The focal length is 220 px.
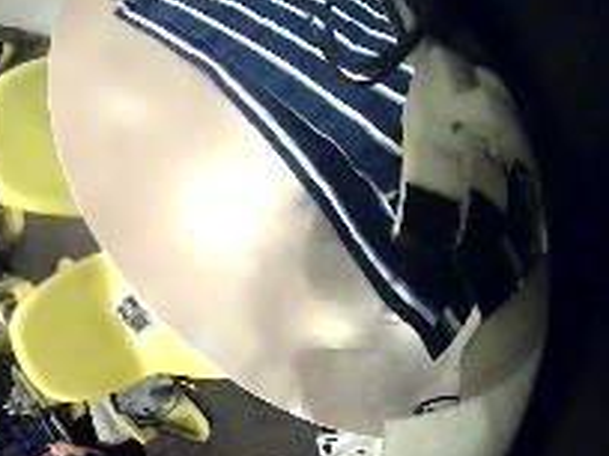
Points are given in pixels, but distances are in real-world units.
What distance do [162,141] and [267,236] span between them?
0.129m

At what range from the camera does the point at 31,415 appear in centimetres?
29.4

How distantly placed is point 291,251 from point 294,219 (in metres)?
0.025

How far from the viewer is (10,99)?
0.516 ft

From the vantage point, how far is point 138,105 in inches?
6.79

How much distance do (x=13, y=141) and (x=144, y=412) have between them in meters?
1.329

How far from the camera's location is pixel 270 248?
186mm

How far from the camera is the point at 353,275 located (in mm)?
187

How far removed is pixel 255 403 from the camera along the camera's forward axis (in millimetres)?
1060

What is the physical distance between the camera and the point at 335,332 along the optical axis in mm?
192

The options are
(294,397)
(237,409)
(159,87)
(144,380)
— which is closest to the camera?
(159,87)

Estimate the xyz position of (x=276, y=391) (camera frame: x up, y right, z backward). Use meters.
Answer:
(-0.160, -0.009, -0.202)

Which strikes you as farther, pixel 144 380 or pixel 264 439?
pixel 264 439

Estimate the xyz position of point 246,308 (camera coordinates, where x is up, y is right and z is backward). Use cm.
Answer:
(-7.1, -4.6, -19.3)

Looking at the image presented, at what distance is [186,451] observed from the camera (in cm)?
109.7

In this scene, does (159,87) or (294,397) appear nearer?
(159,87)

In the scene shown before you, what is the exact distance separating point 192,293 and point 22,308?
1.957 feet

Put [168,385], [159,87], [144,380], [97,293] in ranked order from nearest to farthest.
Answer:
1. [159,87]
2. [97,293]
3. [144,380]
4. [168,385]

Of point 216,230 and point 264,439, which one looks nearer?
point 216,230

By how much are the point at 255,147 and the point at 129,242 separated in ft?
0.538

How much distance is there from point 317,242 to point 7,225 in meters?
2.797

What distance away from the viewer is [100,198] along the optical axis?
0.184 meters

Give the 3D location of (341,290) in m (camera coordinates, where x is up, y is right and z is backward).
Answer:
(-0.046, 0.031, -0.188)
